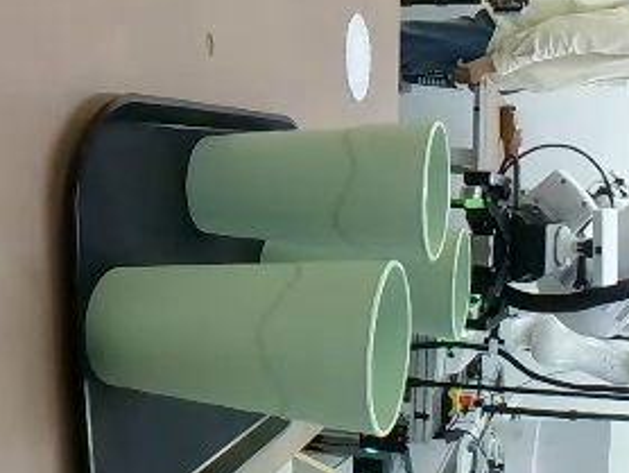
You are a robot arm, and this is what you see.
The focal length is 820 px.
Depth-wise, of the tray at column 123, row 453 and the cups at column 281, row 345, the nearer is the cups.
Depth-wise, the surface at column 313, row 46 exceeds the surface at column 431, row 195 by 32.3 cm.
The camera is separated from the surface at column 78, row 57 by 39.4 cm.
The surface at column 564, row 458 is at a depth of 276.0 cm.
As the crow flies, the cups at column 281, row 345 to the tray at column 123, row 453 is 15.6 cm.
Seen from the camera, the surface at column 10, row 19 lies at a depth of 33.7 cm.
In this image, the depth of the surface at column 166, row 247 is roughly 48.2 cm.
